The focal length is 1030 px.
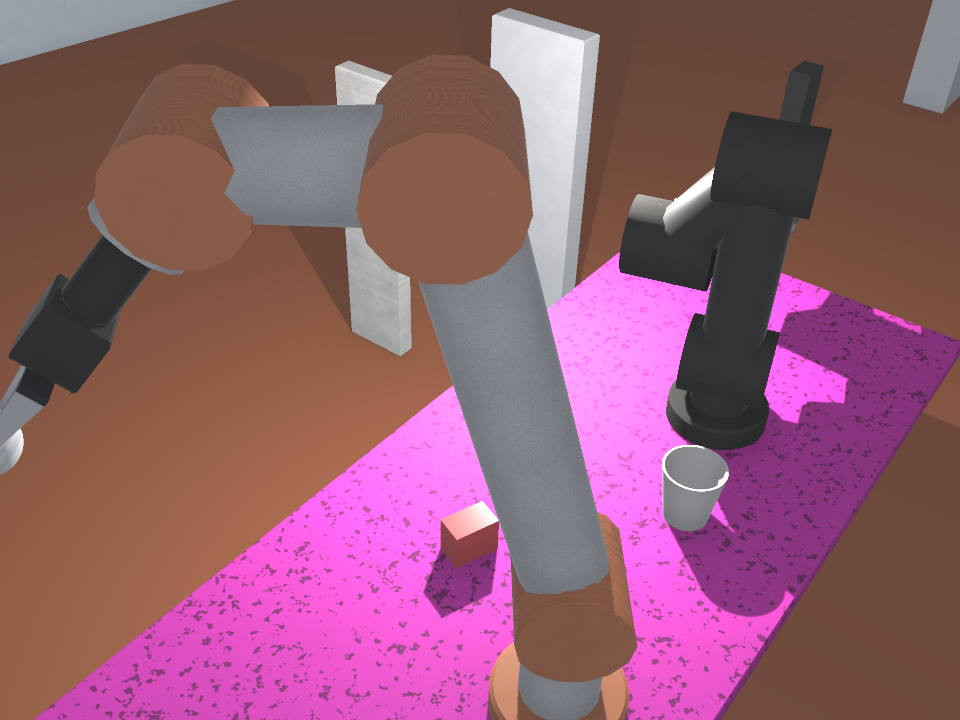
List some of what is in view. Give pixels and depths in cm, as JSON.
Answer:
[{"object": "cup", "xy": [693, 474], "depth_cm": 127.3}]

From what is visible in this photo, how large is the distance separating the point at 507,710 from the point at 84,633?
3.767 feet

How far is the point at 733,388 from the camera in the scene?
4.312ft

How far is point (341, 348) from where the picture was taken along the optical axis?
2553 mm

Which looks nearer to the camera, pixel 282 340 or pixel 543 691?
pixel 543 691

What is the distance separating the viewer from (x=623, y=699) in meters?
1.029

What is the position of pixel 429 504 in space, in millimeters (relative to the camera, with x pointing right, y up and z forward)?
(-62, -179, 1278)

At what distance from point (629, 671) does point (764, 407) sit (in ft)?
1.481

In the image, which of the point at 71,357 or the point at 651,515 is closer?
the point at 71,357

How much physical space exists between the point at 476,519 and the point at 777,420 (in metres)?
0.479

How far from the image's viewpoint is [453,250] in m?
0.649

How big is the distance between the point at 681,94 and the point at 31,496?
265.8 cm

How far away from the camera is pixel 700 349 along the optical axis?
1.316 m

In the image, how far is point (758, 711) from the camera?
1785 millimetres

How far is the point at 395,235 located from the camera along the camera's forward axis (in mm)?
642

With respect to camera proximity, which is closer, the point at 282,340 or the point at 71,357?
the point at 71,357

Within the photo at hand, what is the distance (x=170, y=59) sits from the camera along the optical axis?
391.9 centimetres

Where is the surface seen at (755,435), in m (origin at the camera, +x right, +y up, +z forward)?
(0.364, -0.100, 1.366)
